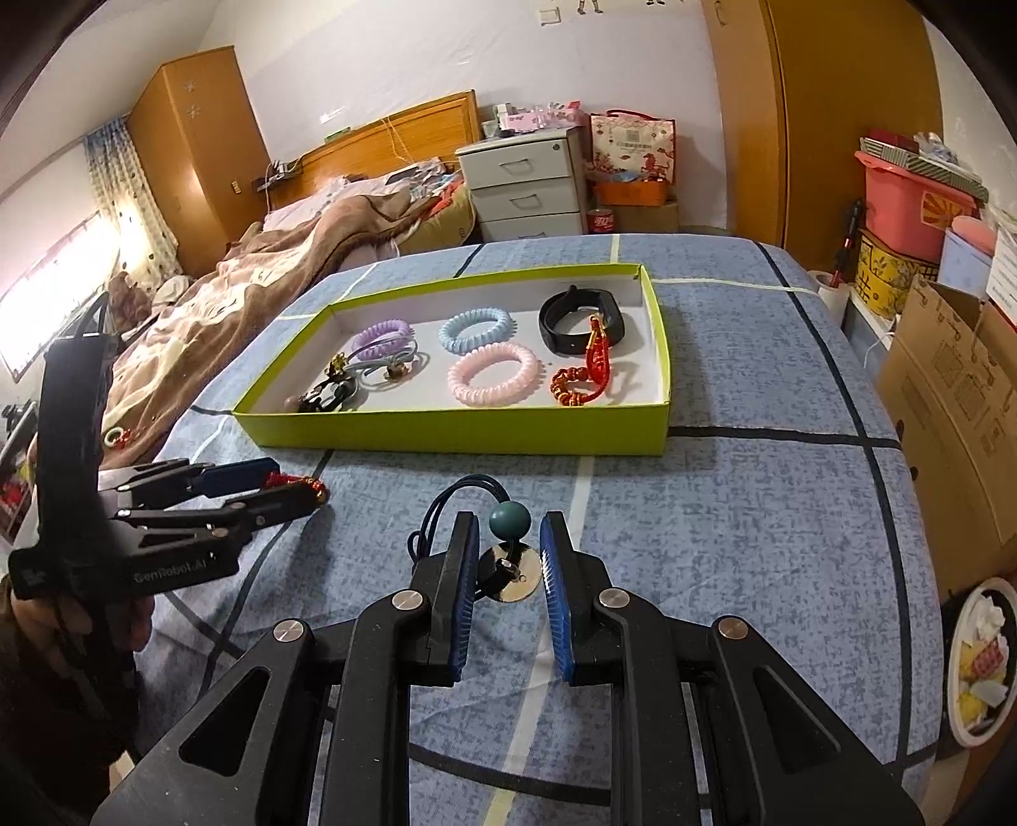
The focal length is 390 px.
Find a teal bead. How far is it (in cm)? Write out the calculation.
Location: (510, 520)
Edge pixels: (496, 507), (524, 536)
Size in pixels = √((524 - 496)² + (536 - 507)²) = 40 px
True size ≈ 1.3 cm
Distance = focal length × true size / size in pixels = 390 × 1.3 / 40 = 12.7 cm
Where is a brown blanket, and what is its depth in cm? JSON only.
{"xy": [252, 302], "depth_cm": 67.5}
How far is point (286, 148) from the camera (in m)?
1.65
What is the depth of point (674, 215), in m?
1.30
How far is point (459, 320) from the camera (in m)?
0.29
